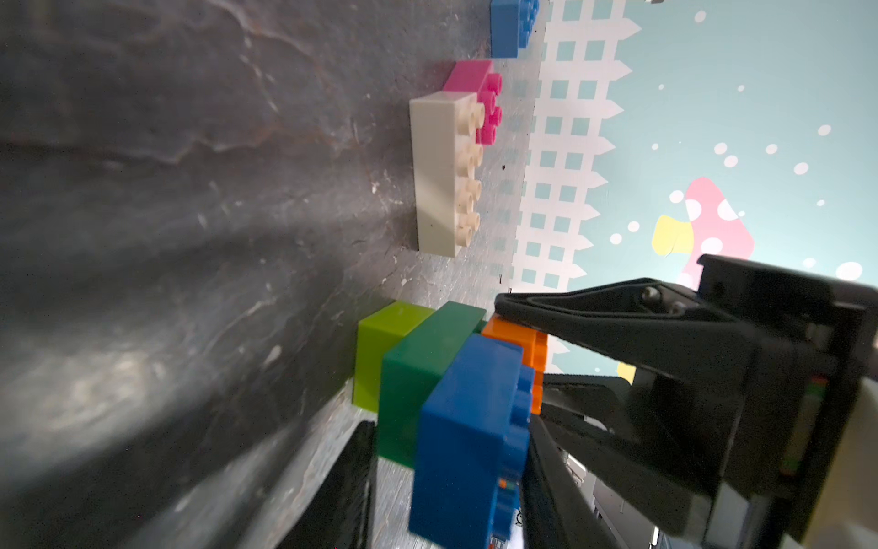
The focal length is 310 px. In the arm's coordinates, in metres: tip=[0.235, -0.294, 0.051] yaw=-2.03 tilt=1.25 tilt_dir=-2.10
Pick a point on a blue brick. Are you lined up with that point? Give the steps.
Blue brick: pixel (473, 437)
Going straight down, the gripper lands at: (411, 429)
Offset right in the picture ≈ -0.009 m (measured in the arm's xy plane; from this camera angle, the point appears right of the landing spot)
Offset up in the picture ≈ 0.020 m (measured in the arm's xy plane; from this camera angle, the point appears below the landing spot)
Picture right, in the arm's axes = (cos(yaw), sin(yaw)) = (cos(-2.03), sin(-2.03)) = (-0.443, -0.896)
Picture up, in the arm's axes = (-sin(yaw), cos(yaw)) = (0.896, -0.443)
Move = offset right * picture right + offset up * picture up = -0.009 * (-0.443, -0.896) + 0.020 * (0.896, -0.443) = (0.022, -0.001) m
Goal = tip + move = (0.235, -0.294) + (0.022, -0.001) = (0.257, -0.295) m
Distance to move = sqrt(0.022^2 + (-0.001)^2) = 0.022 m
Lined up (within 0.02 m)? 0.022 >= 0.02, so no
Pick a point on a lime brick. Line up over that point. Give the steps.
Lime brick: pixel (382, 328)
Going straight down, the gripper lands at: (411, 429)
Offset right in the picture ≈ 0.018 m (measured in the arm's xy plane; from this camera angle, the point appears left of the landing spot)
Offset up in the picture ≈ 0.019 m
Picture right, in the arm's axes = (cos(yaw), sin(yaw)) = (cos(-2.03), sin(-2.03)) = (-0.443, -0.896)
Picture up, in the arm's axes = (-sin(yaw), cos(yaw)) = (0.896, -0.443)
Move = offset right * picture right + offset up * picture up = 0.018 * (-0.443, -0.896) + 0.019 * (0.896, -0.443) = (0.009, -0.025) m
Goal = tip + move = (0.235, -0.294) + (0.009, -0.025) = (0.244, -0.319) m
Distance to move = sqrt(0.009^2 + (-0.025)^2) = 0.027 m
Lined up already (within 0.02 m)? 0.027 >= 0.02, so no
